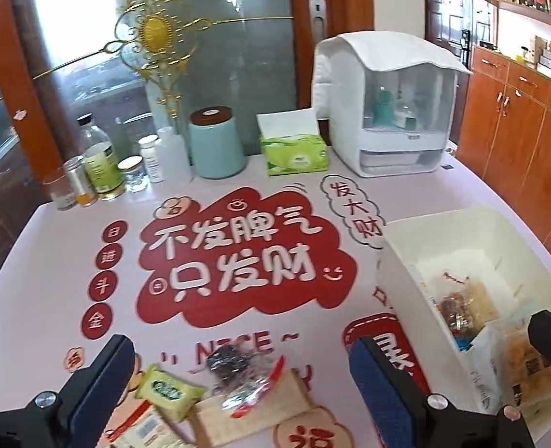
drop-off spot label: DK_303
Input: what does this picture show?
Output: a table with a red and white patterned cover, holding some packaged snacks, bottles and jars, and a white bin, with dark gripper fingers at the bottom edge.
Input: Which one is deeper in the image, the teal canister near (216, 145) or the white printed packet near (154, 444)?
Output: The teal canister
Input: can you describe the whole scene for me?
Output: a table by a window is covered with a pale cloth that has big red patches and chinese characters on it. a few packaged items lie near the front, while bottles, jars and a tissue box stand along the back. a white bin with packaged things inside is on the right, and wooden cabinets are behind it.
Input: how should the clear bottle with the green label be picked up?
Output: gently, keeping it upright
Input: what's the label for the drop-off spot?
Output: DK_303
